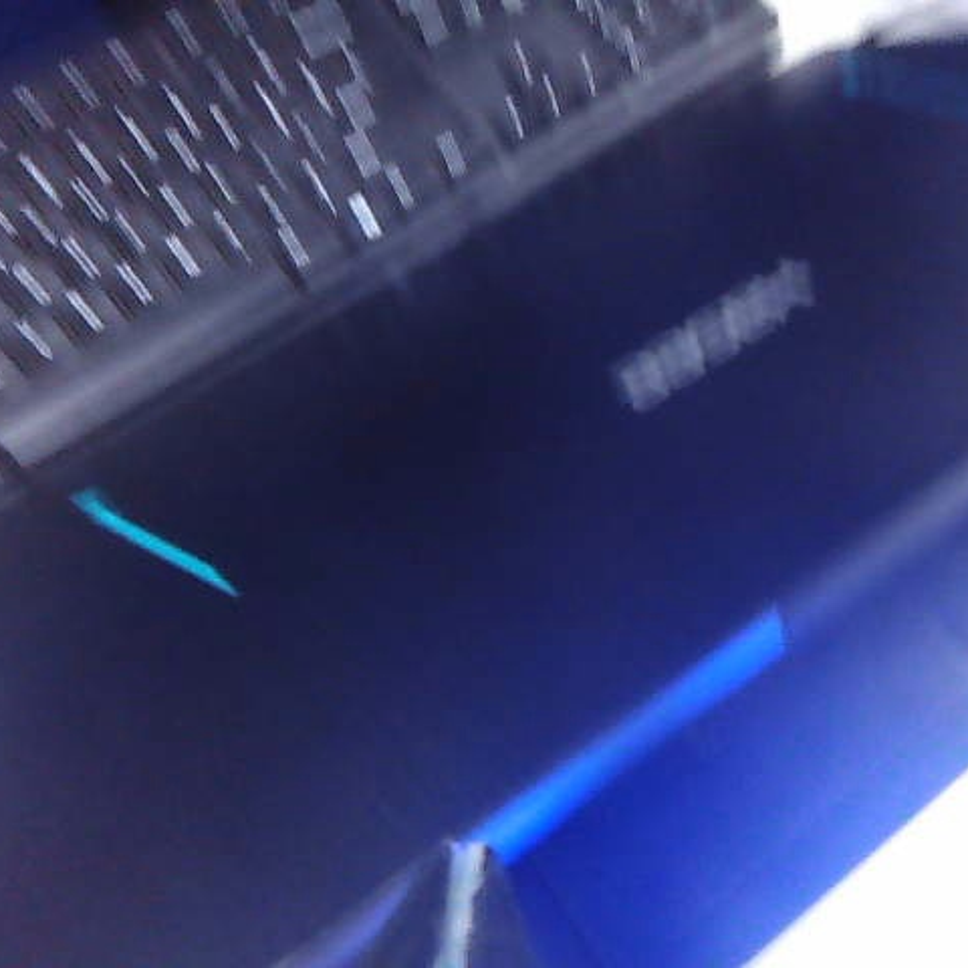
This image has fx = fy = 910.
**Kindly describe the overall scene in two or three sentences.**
The photograph is a tilted, motion-blurred view of a broad dark blue surface, with a dark keyboard bearing pale key markings at the upper left. The surface carries a thin cyan streak, a pale illegible marking and a bright blue bar along its lower edge. A narrow, pale pointed object enters from the bottom, and bright white areas appear at the upper and lower right corners.

**What's the distance from my viewpoint to the point at <194, 202>?**
0.335 meters.

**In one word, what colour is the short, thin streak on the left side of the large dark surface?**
Cyan

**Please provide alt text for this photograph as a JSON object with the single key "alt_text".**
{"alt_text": "Blurred, tilted close-up of a dark blue surface with a cyan streak, a bright blue bar and a pale smudged marking, beside a dark keyboard."}

